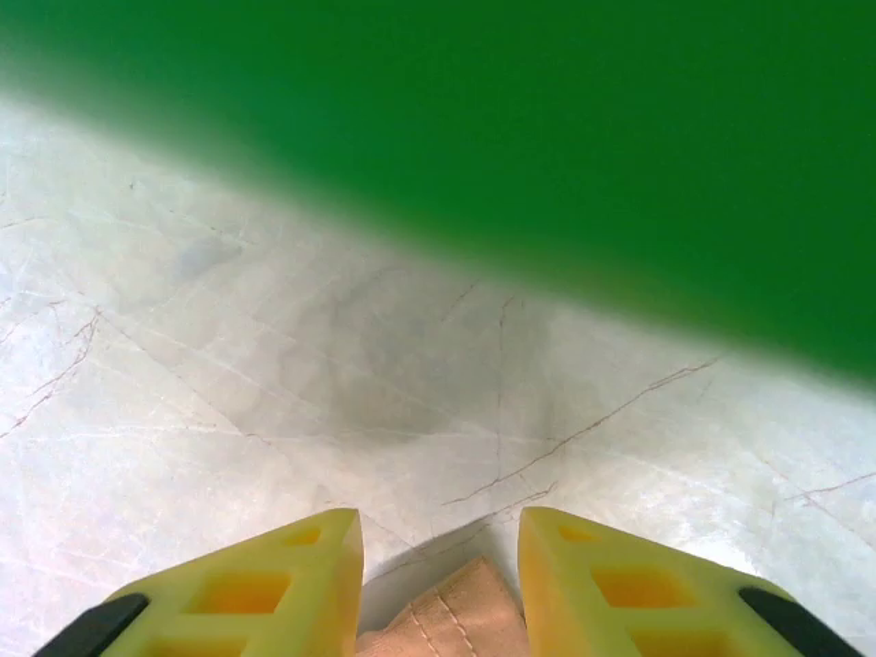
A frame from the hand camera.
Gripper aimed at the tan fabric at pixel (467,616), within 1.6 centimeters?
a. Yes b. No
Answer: b. No
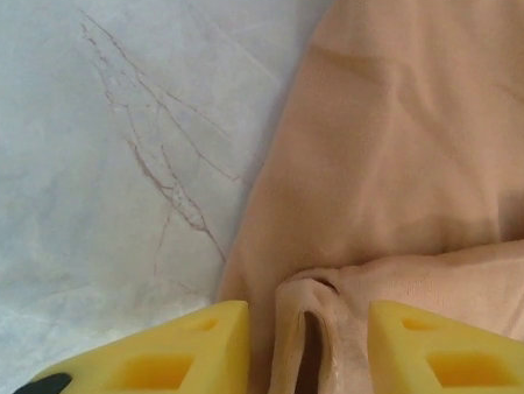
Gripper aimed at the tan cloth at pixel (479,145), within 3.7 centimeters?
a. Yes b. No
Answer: b. No
